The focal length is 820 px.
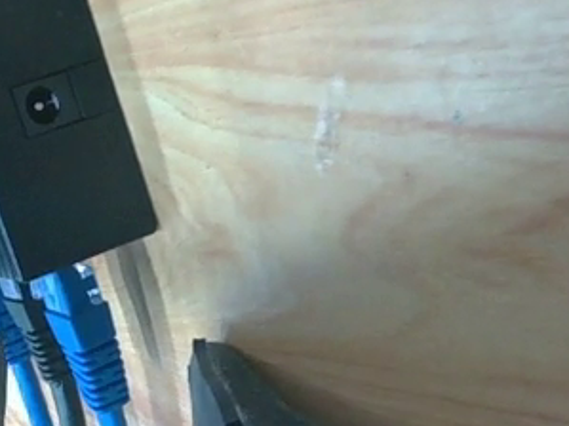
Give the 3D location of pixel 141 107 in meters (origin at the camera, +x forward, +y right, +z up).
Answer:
(0.138, -0.025, 0.018)

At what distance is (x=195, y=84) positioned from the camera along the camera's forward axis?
0.12m

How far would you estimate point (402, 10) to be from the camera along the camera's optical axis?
0.09 m

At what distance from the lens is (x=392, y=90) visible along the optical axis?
0.315ft

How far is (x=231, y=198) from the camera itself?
0.13 m

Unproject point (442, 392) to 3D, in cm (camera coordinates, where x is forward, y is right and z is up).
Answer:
(10.7, 1.9, -2.3)

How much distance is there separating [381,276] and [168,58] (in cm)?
4.8

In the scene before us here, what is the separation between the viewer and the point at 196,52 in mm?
121

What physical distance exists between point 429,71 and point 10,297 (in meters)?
0.12

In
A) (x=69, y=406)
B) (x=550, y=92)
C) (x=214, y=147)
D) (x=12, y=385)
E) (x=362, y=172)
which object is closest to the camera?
(x=550, y=92)

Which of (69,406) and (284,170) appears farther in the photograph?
(69,406)

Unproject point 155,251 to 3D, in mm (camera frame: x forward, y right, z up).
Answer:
(154, -25, -7)

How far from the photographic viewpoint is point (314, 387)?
0.422 feet

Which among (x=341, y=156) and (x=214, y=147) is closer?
(x=341, y=156)

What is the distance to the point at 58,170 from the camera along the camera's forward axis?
0.449ft

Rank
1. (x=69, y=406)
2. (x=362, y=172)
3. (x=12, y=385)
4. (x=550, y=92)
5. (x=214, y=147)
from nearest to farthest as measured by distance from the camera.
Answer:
(x=550, y=92)
(x=362, y=172)
(x=214, y=147)
(x=69, y=406)
(x=12, y=385)

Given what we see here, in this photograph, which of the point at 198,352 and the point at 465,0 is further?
the point at 198,352

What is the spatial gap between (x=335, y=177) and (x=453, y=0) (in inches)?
1.15

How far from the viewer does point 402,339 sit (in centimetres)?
10.9

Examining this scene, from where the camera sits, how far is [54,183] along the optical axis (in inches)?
5.38
